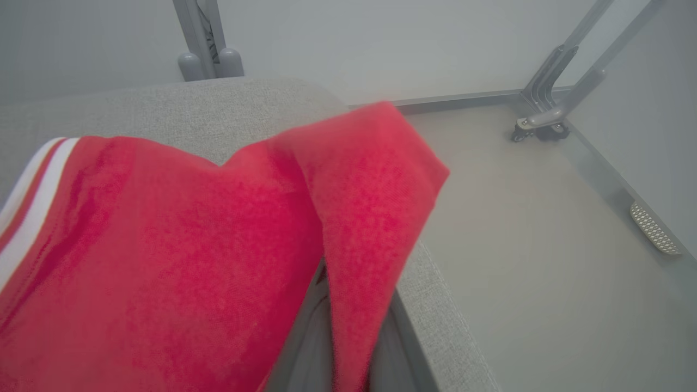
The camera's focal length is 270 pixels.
The spot at pixel (139,32) is how far from the camera, in centimeters?
42.1
Judging by depth only, is the spot at pixel (411,112) nearer to the viewer than the spot at pixel (255,108)?
no
What's the camera's distance to the spot at pixel (211,60), in centimeters?
50.0
The spot at pixel (236,34) is how far from the camera, in centimeters?
48.1
Identify whichever of the spot at pixel (211,43) and the spot at pixel (311,50) lies farther from the camera.
spot at pixel (311,50)
